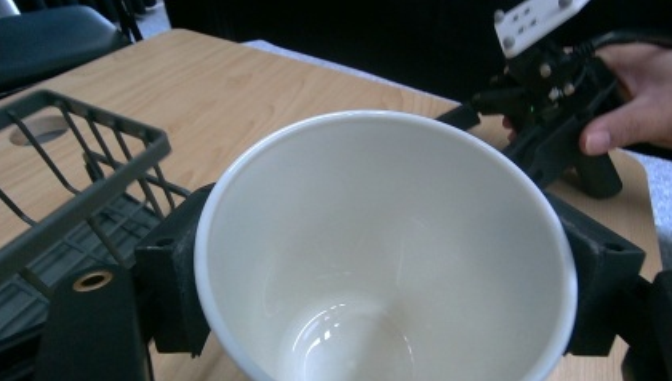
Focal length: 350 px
Q: does the spot at (48, 37) exceed 40cm in distance from the camera
A: Yes.
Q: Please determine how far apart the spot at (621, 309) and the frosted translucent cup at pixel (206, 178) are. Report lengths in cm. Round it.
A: I can't find the frosted translucent cup in this picture.
Q: Do you have the cup in sight?
A: Yes.
Q: How far back from the lens is the spot at (604, 69)? Report lengths in cm. Round it.
A: The distance between the lens and the spot at (604, 69) is 21cm.
